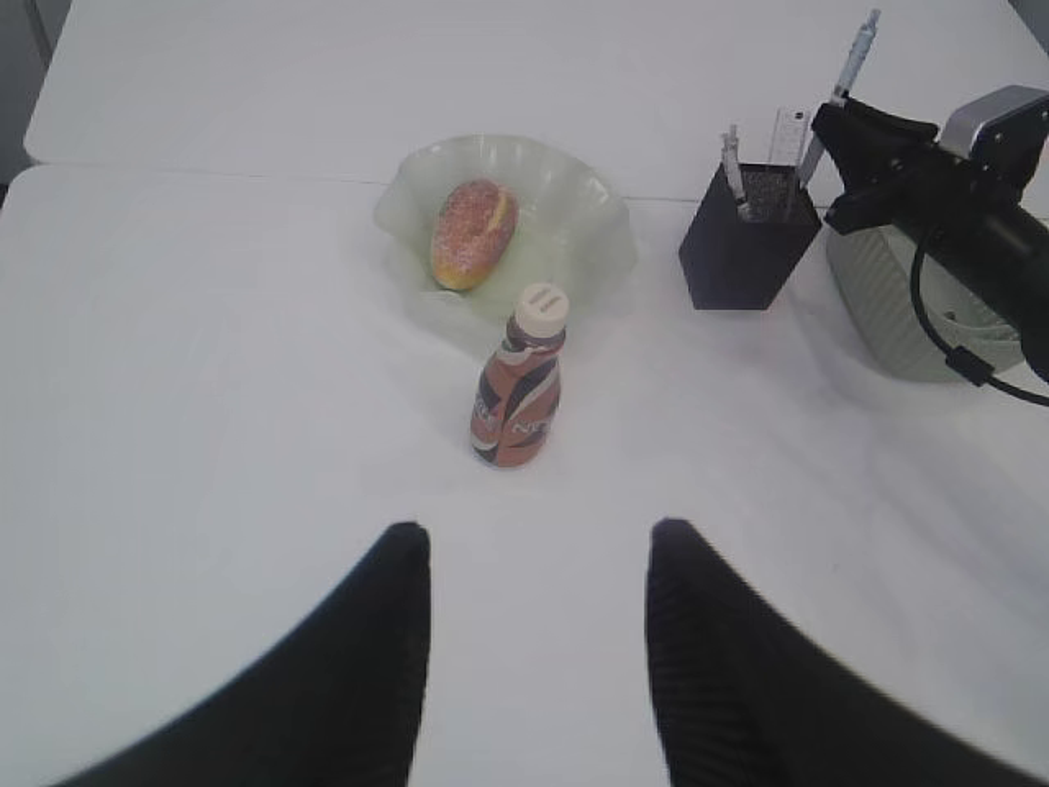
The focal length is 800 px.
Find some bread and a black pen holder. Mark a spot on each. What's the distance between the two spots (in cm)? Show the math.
Bread: at (476, 228), depth: about 65.6 cm
Black pen holder: at (738, 261), depth: about 67.1 cm
Gap across the image: about 21.8 cm
Depth gap = 67.1 - 65.6 = 1.5 cm
Total distance = sqrt(gap across the image^2 + depth gap^2) = sqrt(21.8^2 + 1.5^2) = 21.9 cm
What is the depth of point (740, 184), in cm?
64.4
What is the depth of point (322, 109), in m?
0.790
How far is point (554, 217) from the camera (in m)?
0.742
